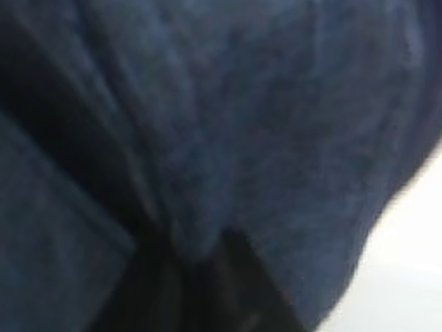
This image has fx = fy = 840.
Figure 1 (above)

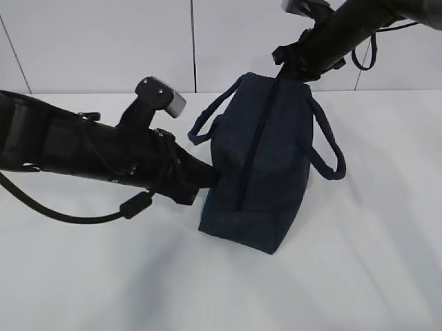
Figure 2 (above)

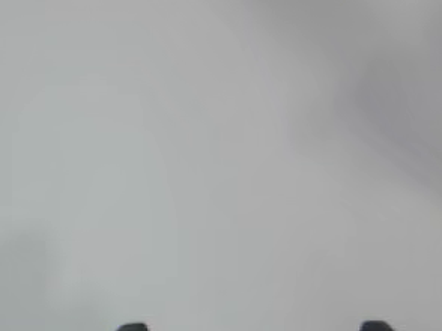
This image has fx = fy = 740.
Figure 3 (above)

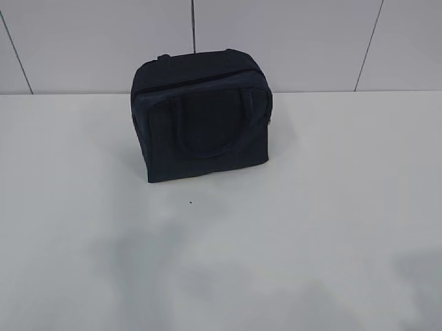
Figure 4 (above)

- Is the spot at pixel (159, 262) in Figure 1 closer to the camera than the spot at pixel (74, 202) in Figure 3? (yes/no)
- Yes
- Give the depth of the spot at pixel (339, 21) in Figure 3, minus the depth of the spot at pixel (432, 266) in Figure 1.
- 7.3 in
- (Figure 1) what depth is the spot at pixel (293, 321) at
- About 3.7 in
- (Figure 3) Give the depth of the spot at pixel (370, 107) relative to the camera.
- About 16.9 in
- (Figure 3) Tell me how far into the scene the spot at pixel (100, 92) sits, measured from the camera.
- About 17.4 in
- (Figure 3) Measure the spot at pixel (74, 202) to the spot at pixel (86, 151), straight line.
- About 1.3 in
